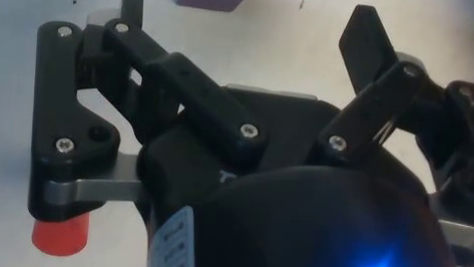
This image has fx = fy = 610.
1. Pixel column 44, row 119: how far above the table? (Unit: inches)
6.0 inches
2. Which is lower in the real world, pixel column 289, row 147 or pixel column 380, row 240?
pixel column 289, row 147
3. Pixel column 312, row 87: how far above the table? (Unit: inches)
0.0 inches
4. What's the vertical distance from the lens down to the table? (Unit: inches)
10.5 inches
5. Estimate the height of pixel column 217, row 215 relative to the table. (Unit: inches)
7.4 inches
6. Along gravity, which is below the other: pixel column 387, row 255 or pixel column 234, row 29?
pixel column 234, row 29
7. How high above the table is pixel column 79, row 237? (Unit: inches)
2.4 inches
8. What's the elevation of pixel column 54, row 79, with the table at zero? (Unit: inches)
5.4 inches
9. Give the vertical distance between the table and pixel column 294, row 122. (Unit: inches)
6.1 inches
